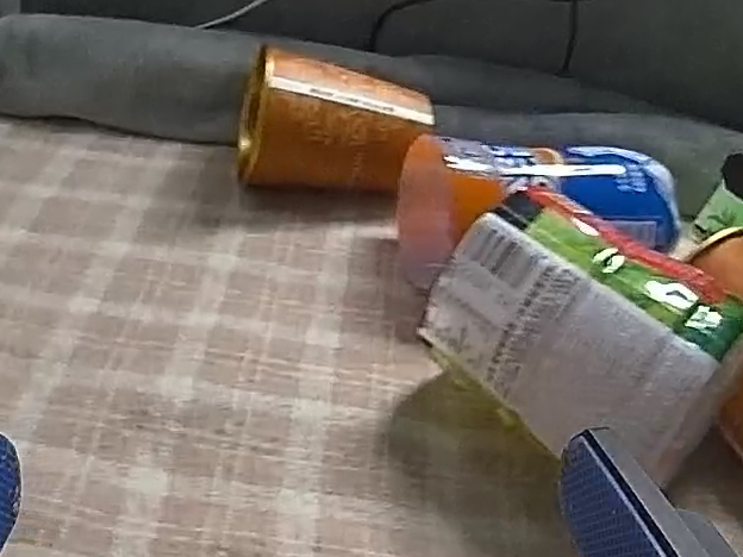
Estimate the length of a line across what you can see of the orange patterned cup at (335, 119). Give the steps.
Actual size ≈ 5.8 cm
Edges: (315, 187), (350, 71)
Apparent size = √((350 − 315)² + (187 − 71)²) = 121 px
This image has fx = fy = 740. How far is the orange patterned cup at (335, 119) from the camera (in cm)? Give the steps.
Depth = focal length × actual size / apparent size = 740 × 5.8 / 121 = 35.5 cm
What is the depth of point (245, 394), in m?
0.256
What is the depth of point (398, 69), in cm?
40.1
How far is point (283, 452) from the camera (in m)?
0.238
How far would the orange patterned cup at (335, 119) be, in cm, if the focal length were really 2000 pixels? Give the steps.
Depth = focal length × actual size / apparent size = 2000 × 5.8 / 121 = 95.9 cm
